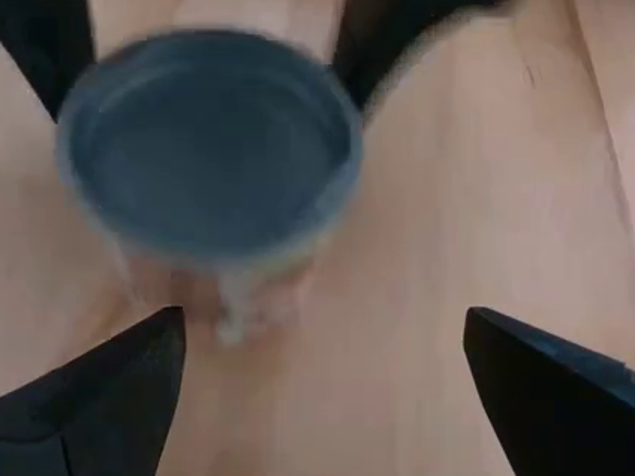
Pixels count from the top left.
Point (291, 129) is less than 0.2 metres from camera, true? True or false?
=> true
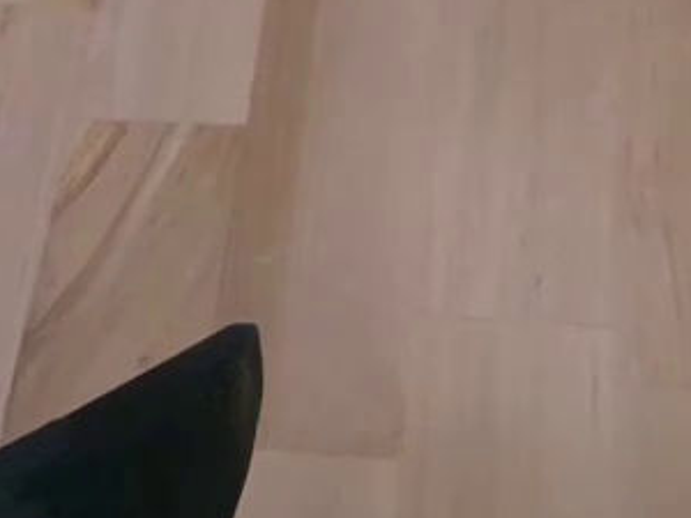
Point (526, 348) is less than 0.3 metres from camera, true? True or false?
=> true
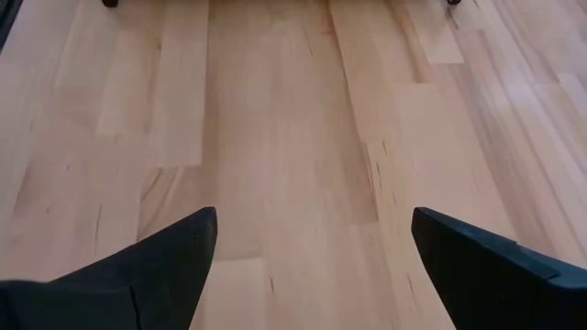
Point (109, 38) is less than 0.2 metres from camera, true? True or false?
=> false
